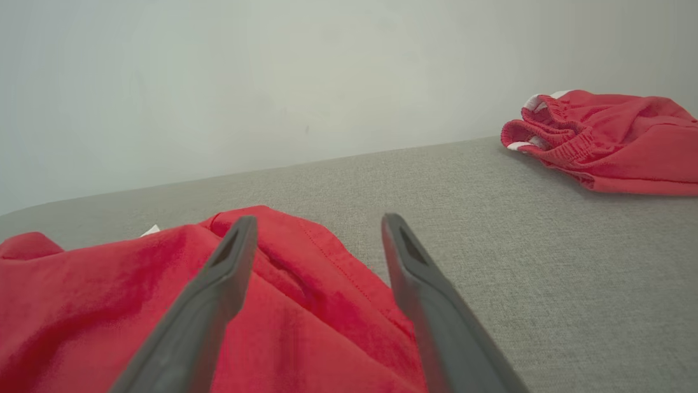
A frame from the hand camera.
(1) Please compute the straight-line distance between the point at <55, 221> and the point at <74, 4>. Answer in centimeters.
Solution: Approx. 36.2 cm
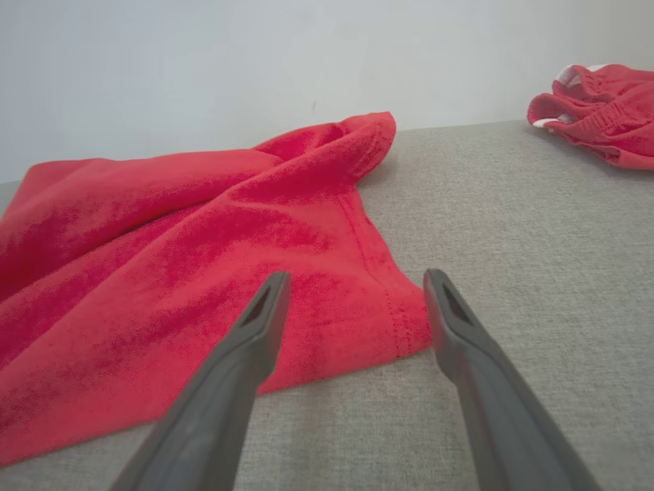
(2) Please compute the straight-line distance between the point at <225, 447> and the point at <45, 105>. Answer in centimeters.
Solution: Approx. 75.1 cm
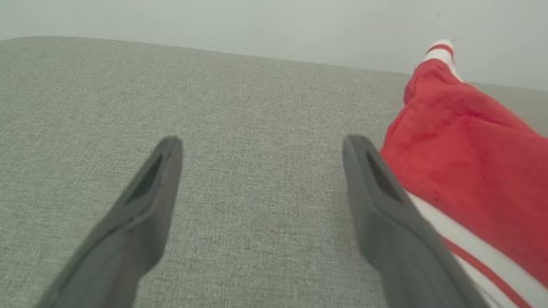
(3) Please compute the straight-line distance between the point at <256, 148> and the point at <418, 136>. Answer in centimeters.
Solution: Approx. 12.3 cm
